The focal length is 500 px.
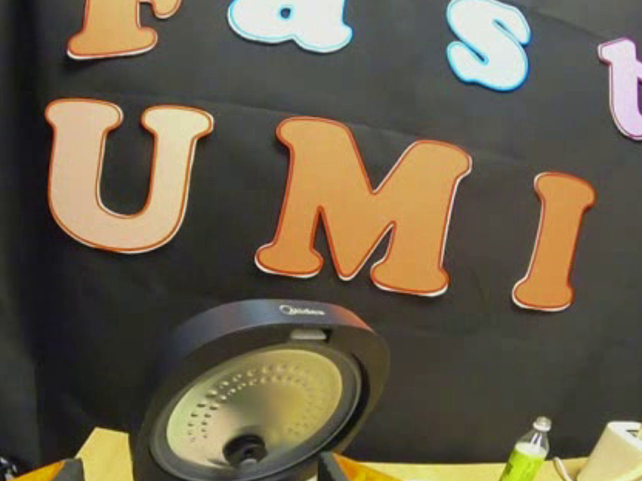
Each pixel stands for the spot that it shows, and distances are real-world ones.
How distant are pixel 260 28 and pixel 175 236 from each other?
480mm

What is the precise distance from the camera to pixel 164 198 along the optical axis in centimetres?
85.4

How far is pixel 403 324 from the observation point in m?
0.93

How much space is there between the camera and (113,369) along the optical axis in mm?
887

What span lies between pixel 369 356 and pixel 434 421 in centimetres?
63.4

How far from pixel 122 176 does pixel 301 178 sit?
0.33 m

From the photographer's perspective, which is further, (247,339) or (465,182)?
(465,182)

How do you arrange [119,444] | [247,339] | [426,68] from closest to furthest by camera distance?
[247,339]
[119,444]
[426,68]

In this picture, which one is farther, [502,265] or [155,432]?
[502,265]

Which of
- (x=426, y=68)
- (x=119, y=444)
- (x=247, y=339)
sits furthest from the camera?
(x=426, y=68)

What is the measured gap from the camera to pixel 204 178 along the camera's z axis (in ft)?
2.82

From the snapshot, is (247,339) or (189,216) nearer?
(247,339)

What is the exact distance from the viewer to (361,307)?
913 millimetres

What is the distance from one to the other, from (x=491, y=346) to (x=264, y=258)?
50.6 centimetres

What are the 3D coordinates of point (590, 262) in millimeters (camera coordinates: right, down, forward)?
(606, 47, 976)

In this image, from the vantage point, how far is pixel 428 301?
0.93 meters

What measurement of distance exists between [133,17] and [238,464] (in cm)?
88.0

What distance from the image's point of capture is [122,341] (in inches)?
34.85

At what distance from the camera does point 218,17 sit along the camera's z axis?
0.84 metres

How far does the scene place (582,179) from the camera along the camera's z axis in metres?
0.96

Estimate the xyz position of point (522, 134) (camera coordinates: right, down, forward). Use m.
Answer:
(0.425, -0.240, 0.936)

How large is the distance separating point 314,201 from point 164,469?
1.969 ft

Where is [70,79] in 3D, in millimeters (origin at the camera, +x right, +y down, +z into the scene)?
(-463, -364, 816)
